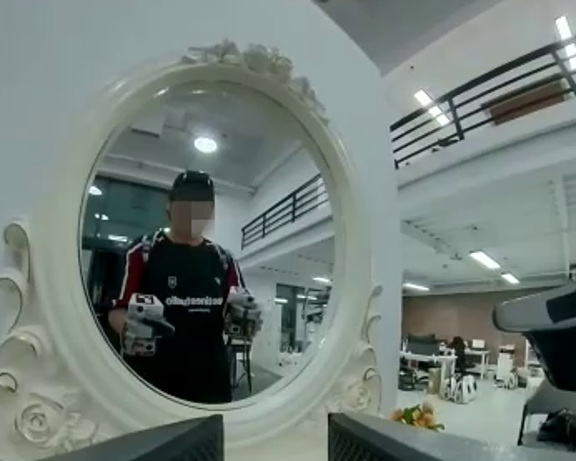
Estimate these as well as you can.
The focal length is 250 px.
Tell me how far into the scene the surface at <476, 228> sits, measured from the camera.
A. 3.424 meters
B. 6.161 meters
A
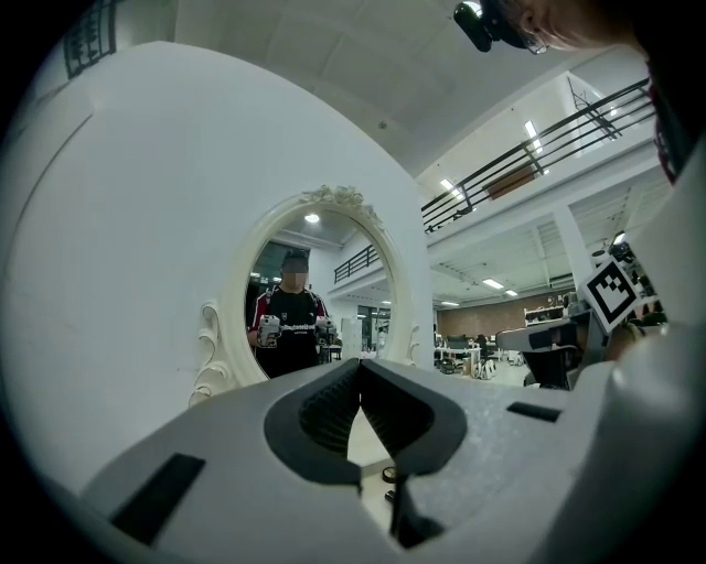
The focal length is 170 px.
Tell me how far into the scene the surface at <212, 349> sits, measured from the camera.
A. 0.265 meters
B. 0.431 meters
A
